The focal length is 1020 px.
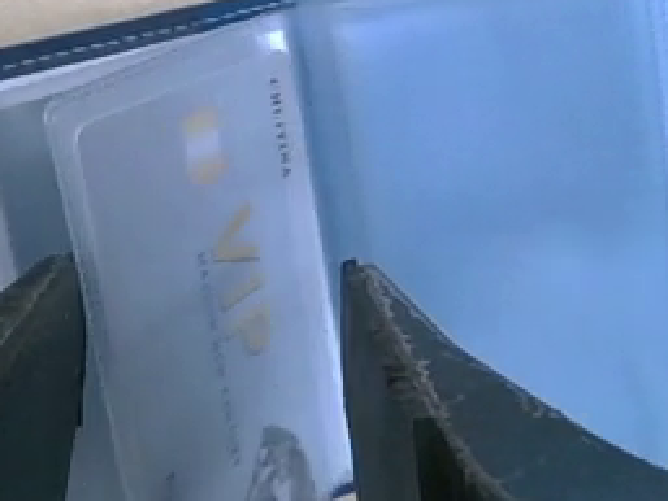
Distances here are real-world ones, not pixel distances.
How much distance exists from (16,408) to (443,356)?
43mm

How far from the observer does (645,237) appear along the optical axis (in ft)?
0.595

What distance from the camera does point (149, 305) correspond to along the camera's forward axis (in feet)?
0.521

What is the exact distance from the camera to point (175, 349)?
0.164 meters

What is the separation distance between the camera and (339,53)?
17.7 centimetres

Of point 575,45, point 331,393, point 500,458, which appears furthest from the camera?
point 331,393

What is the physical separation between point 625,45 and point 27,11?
102mm

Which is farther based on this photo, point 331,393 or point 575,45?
point 331,393

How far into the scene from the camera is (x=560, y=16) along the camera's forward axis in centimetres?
16.9

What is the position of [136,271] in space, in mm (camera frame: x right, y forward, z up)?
(-30, 156, -3)

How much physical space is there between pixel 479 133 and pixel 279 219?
38 millimetres

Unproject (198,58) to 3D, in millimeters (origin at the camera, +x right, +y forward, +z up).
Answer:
(-22, 164, 32)

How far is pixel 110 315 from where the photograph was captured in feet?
0.503

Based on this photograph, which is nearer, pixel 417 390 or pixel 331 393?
pixel 417 390

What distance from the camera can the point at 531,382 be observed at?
0.630 feet

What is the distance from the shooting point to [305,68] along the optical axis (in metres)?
0.179

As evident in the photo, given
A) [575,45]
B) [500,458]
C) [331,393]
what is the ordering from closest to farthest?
[500,458], [575,45], [331,393]

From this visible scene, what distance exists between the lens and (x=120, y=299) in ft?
0.507

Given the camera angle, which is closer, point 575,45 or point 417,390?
point 417,390

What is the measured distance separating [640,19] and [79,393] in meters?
0.107

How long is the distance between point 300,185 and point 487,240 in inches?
1.36

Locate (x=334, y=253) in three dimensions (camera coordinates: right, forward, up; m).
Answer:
(0.000, 0.189, 0.000)

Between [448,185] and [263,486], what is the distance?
62 millimetres
